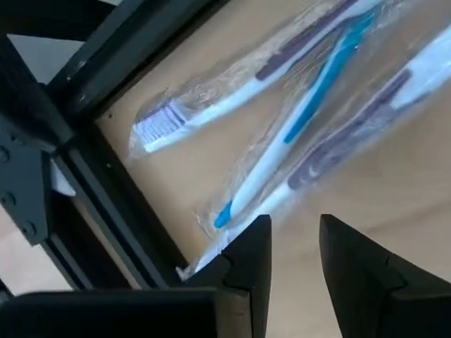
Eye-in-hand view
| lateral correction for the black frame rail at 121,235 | left |
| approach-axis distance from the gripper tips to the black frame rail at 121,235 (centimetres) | 4.7 |
